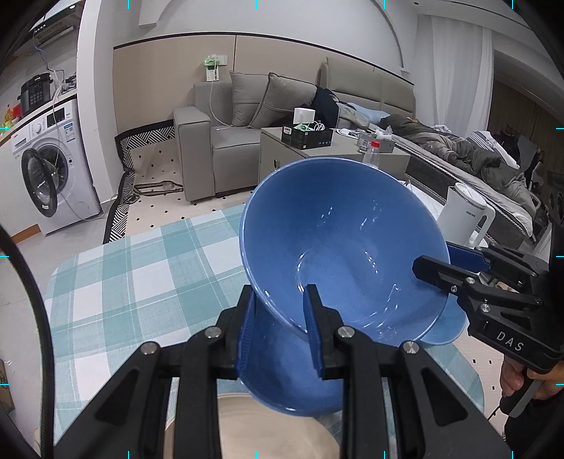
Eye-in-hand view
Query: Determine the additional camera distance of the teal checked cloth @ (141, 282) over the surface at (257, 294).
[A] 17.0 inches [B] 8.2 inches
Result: B
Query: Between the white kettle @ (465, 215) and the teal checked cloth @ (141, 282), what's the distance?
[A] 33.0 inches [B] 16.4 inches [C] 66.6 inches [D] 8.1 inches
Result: A
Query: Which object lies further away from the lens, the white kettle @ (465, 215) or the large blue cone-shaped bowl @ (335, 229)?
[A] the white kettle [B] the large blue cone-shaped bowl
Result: A
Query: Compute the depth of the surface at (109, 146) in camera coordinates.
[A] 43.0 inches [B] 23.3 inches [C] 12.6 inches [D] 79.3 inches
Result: A
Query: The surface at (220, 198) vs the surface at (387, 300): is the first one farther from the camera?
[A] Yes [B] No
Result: A
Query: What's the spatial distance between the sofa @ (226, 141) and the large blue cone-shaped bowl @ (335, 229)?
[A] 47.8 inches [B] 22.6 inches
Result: A
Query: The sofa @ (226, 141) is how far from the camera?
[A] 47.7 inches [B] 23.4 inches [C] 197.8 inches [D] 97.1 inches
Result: A
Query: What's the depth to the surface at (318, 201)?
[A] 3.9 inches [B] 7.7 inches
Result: B
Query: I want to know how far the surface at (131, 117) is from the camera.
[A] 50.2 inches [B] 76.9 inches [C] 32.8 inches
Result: A
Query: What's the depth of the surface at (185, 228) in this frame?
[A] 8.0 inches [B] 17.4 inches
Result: B
